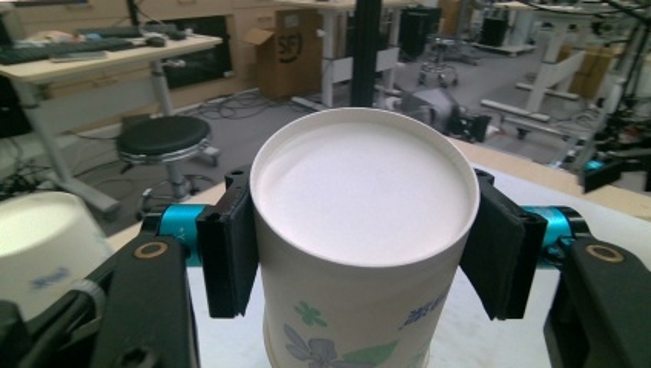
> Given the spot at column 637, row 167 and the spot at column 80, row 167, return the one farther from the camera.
The spot at column 80, row 167.
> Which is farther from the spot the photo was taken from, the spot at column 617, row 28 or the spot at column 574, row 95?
The spot at column 574, row 95.
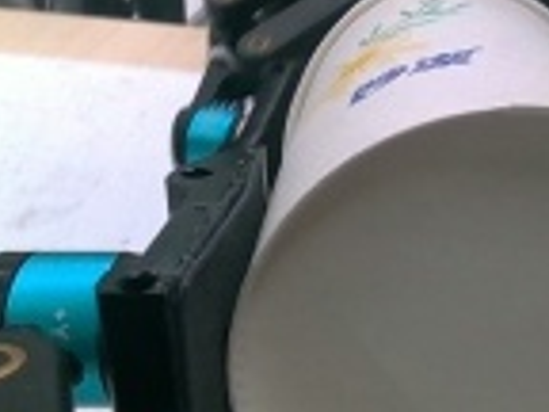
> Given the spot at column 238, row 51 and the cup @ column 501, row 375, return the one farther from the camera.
The spot at column 238, row 51.
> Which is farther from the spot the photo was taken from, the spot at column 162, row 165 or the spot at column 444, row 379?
The spot at column 162, row 165.
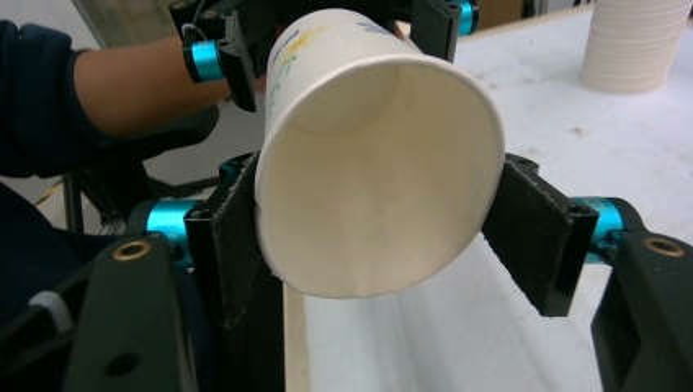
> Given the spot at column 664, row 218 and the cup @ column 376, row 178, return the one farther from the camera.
The spot at column 664, row 218.
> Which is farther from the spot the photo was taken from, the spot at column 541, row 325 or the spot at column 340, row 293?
The spot at column 541, row 325.
